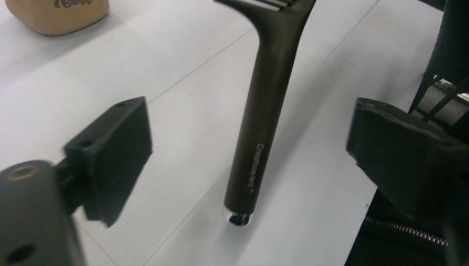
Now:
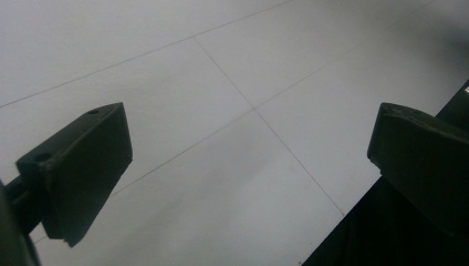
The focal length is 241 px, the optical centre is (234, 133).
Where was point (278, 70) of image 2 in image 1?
[167, 195]
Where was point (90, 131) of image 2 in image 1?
on the gripper
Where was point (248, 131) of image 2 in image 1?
out of view
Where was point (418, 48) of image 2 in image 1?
[344, 98]
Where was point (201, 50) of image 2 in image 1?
hidden
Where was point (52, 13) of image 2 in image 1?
out of view
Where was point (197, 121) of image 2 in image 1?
out of view
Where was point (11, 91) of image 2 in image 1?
out of view
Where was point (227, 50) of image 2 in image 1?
hidden
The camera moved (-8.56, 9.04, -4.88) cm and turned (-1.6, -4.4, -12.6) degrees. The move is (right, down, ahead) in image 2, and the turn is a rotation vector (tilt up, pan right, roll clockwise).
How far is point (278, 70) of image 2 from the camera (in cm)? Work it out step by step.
Same point in image 1: (167, 195)
Lens distortion: small
Corrected for the turn = (167, 195) rotated by (1.6, 4.4, 12.6) degrees = (176, 173)
Shift in y = 173 - 70 = 103 px
Pixels from centre = 173 - 133 = 40 px
Depth = (focal length * move down - pixels from centre * move ahead) / shift = (241 * 9.04 - 40 * (-4.88)) / 103 = (2178.64 - (-195.2)) / 103 = 2373.84 / 103 = 23.0 cm
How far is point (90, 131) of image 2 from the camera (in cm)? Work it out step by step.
Same point in image 1: it moves with the camera, so can't triangulate
Depth by eye ≈ 6.7 cm
